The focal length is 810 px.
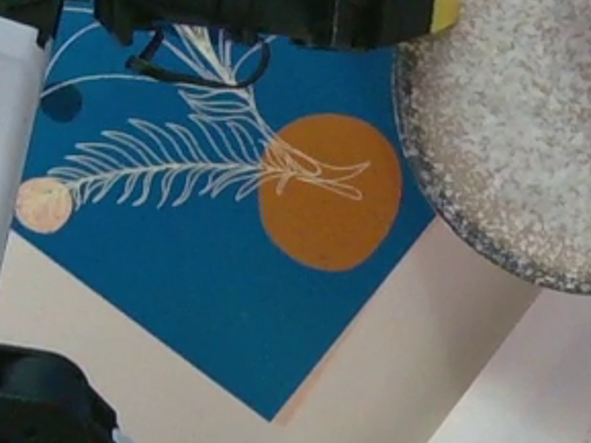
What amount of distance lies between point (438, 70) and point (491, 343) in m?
0.49

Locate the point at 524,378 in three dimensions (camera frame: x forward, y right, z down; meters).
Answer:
(0.768, 0.227, 0.156)

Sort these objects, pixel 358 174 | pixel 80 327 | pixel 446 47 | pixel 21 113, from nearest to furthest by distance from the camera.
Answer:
pixel 21 113
pixel 446 47
pixel 80 327
pixel 358 174

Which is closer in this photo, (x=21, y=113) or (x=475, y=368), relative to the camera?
(x=21, y=113)

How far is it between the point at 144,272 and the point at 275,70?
0.772 ft

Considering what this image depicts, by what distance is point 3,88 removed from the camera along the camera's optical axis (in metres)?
0.41

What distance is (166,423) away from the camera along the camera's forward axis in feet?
2.66

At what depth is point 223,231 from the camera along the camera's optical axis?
81.4 centimetres

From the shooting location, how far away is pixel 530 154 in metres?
0.51

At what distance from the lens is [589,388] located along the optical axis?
2.239ft

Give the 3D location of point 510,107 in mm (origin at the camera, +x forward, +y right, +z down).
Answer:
(509, 138, -74)

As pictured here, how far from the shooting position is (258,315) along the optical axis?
0.83m

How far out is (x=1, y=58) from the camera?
1.334 ft

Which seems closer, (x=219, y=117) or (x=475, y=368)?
(x=219, y=117)

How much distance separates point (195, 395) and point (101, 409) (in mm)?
335

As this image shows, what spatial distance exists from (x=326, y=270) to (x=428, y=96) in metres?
0.37

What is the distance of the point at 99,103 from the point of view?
30.57 inches

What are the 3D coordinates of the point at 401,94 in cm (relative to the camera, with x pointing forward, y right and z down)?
(49.9, 6.7, -7.8)

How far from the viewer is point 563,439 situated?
26.13 inches

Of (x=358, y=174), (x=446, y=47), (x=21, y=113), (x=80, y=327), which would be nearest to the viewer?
(x=21, y=113)

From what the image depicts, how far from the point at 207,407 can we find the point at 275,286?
5.45 inches

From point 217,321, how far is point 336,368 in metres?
0.14
